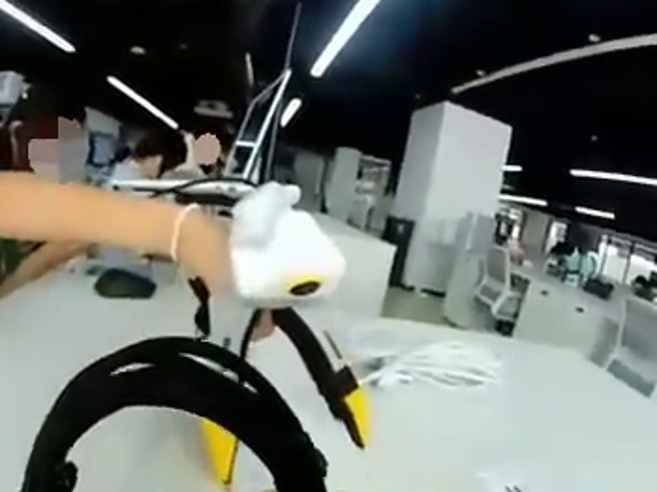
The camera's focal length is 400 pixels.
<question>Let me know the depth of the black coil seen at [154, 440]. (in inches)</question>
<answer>Close to 10.2 inches.</answer>
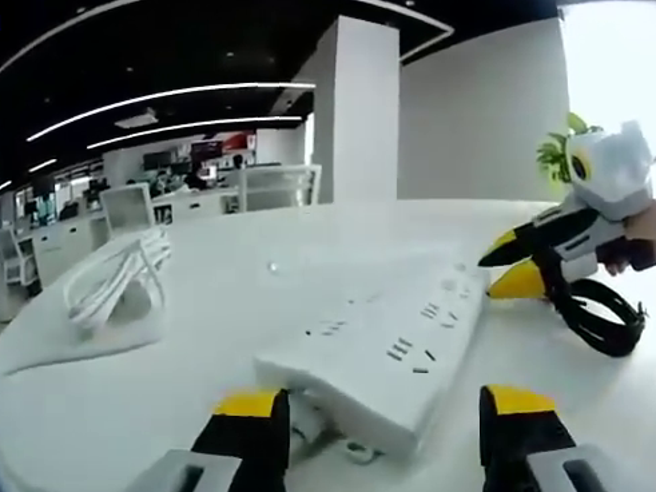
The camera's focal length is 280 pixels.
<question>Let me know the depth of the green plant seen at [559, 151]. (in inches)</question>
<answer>Close to 25.0 inches.</answer>
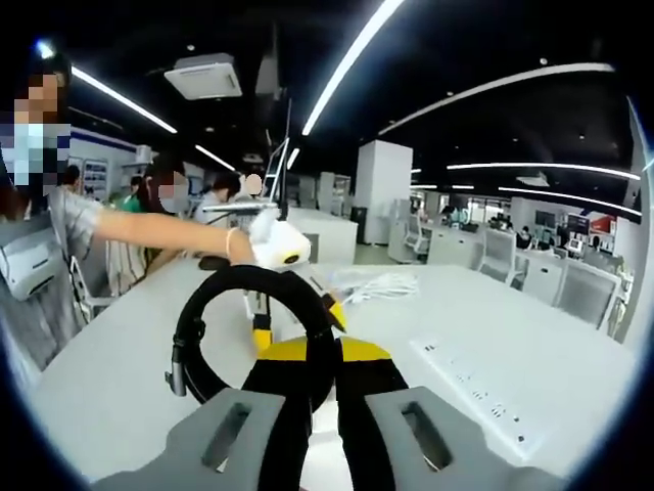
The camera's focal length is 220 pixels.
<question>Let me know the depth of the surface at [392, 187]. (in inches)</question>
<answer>Close to 177.5 inches.</answer>
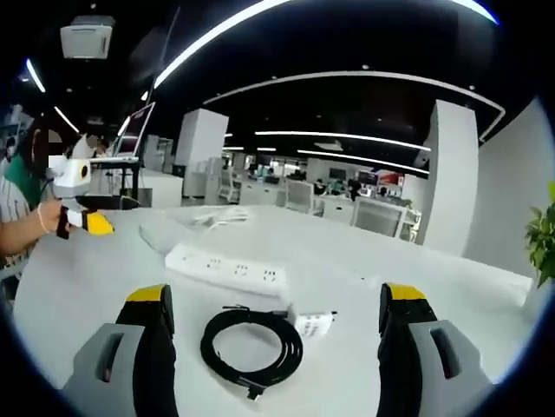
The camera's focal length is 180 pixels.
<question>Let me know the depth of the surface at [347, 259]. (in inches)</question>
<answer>Close to 19.5 inches.</answer>
